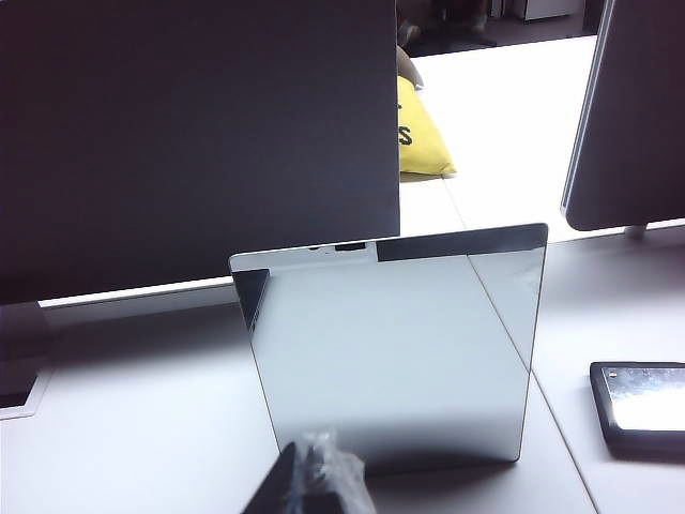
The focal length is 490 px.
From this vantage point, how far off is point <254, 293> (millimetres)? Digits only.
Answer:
307
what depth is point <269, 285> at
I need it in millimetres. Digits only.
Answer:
305
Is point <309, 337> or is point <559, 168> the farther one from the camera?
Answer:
point <559, 168>
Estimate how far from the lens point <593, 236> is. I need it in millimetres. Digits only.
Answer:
634
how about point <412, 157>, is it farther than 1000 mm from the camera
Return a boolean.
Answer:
False
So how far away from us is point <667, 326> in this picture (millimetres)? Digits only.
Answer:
512
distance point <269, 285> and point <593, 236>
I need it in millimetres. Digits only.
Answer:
495
